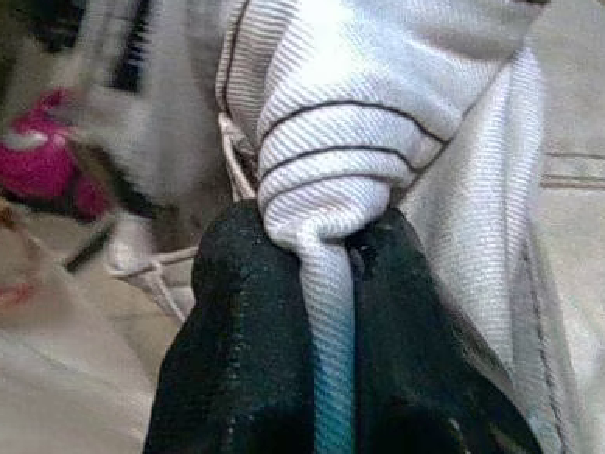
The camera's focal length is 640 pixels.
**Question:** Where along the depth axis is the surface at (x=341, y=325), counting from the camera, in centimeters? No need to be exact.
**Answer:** The camera is 7 cm from the surface at (x=341, y=325).

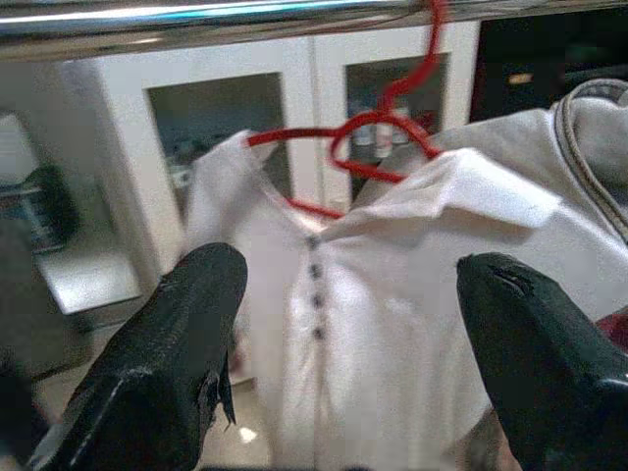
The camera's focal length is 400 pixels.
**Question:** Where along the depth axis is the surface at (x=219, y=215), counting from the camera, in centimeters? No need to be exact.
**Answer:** The camera is 28 cm from the surface at (x=219, y=215).

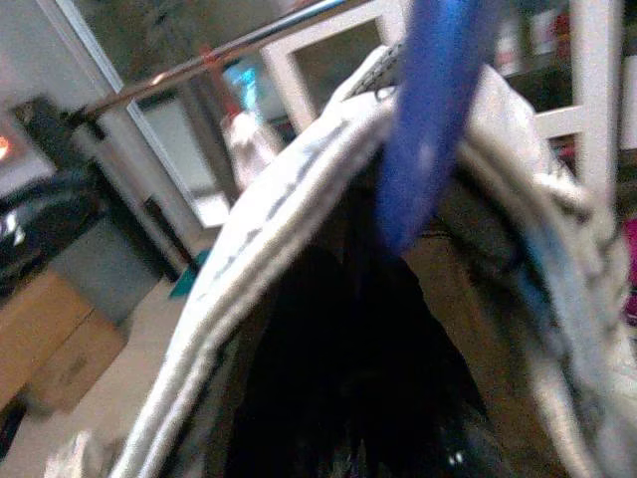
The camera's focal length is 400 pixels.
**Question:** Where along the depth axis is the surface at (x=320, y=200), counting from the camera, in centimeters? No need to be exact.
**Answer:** The camera is 6 cm from the surface at (x=320, y=200).

